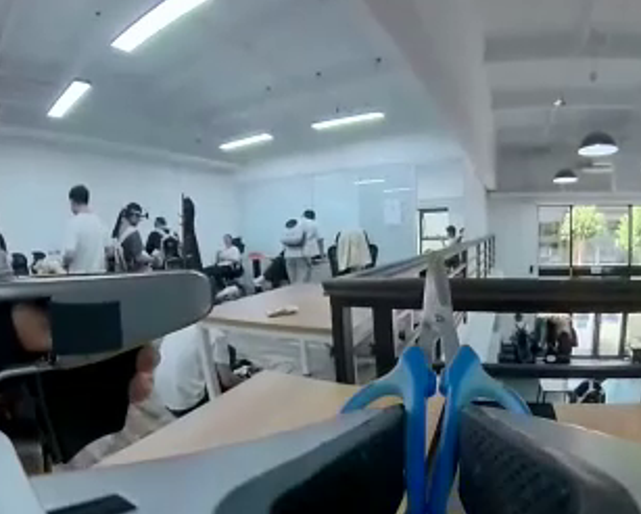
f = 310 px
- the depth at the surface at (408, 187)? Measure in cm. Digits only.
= 527.8
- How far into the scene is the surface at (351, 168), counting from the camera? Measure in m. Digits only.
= 5.726
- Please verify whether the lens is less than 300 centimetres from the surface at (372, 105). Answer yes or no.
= no
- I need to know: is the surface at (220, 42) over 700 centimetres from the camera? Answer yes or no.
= no
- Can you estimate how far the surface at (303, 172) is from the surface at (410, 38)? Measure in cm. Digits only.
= 490.1
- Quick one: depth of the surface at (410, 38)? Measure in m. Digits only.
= 1.387
